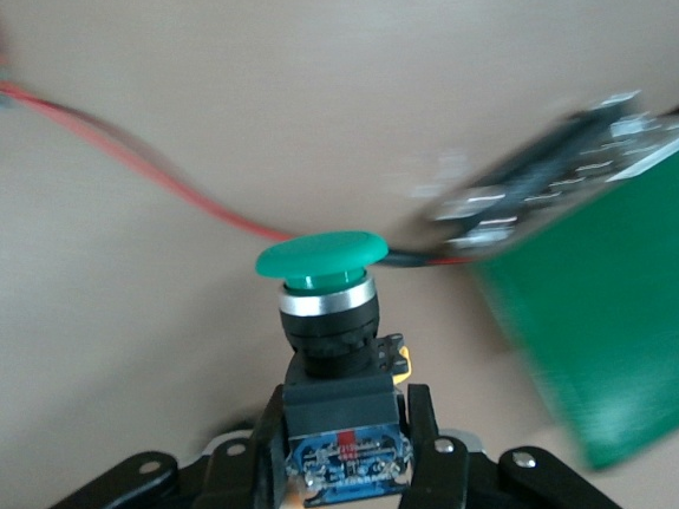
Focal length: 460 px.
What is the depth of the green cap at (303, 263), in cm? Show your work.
Real span ≈ 4.1 cm
Edge pixels: (257, 271), (387, 251)
Span in the image = √((387 - 257)² + (271 - 251)²) = 132 px
Depth = focal length · real span / span in the image = 460 · 4.1 / 132 = 14.3 cm
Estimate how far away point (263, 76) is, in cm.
24.7
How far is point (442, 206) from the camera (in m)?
0.278
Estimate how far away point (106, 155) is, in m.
0.245
